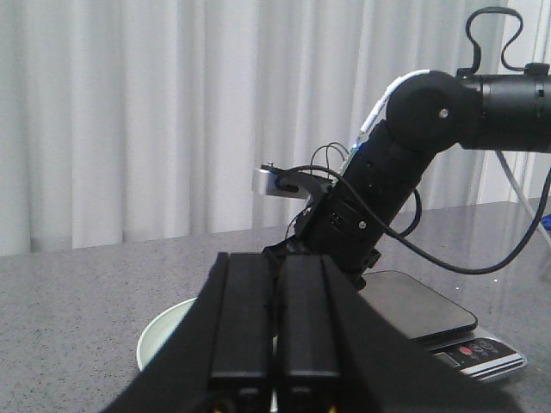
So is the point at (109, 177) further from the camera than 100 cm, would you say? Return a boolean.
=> False
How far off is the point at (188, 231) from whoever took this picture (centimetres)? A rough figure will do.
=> Approx. 79 cm.
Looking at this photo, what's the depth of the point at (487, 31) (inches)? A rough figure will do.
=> Approx. 41 in.
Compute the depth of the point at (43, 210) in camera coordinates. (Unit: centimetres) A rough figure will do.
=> Approx. 70 cm.
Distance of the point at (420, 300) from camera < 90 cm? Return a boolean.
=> True
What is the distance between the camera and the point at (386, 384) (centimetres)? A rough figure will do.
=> Approx. 6 cm.
